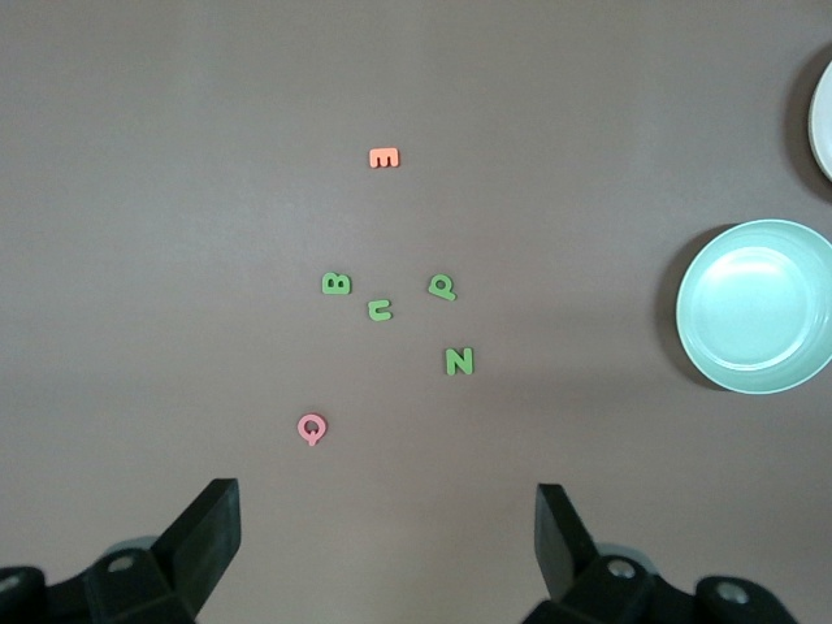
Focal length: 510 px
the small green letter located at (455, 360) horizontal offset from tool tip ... right by 5.1 centimetres
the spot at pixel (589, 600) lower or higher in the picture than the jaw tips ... lower
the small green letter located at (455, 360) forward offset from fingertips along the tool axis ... 43.2 centimetres
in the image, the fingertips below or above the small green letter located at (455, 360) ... below
